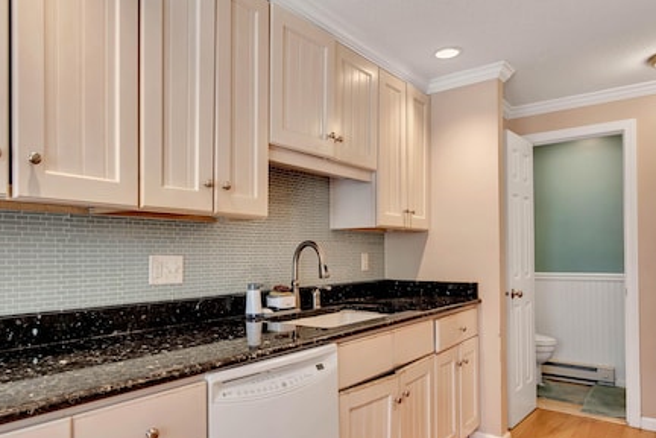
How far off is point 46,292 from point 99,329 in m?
0.21

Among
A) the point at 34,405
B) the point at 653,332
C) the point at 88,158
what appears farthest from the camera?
the point at 653,332

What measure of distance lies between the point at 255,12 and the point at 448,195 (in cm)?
181

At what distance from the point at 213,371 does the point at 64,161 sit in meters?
0.69

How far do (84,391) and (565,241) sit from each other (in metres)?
4.65

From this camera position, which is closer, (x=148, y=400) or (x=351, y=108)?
(x=148, y=400)

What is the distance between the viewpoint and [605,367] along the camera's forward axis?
446 cm

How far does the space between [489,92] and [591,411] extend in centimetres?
242

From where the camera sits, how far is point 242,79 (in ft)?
5.91

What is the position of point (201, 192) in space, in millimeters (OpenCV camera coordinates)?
(-432, -89, 1608)

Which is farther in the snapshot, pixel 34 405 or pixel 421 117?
pixel 421 117

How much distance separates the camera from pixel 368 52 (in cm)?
271

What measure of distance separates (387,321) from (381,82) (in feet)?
4.44

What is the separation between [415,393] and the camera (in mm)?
2277

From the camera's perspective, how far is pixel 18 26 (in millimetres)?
1134

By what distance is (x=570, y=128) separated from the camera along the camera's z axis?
3767 mm

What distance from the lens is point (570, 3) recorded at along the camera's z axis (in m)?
2.38

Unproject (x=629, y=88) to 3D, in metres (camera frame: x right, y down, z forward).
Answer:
(1.96, -0.84, 3.54)

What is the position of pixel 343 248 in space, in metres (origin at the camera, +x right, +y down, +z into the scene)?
(0.09, 0.18, 2.96)

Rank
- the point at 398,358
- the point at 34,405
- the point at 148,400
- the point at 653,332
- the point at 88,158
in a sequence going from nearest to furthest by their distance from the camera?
the point at 34,405 → the point at 148,400 → the point at 88,158 → the point at 398,358 → the point at 653,332

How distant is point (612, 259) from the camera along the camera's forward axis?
15.0ft

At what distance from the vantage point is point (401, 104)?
2.95 metres

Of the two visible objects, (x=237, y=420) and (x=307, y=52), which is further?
(x=307, y=52)
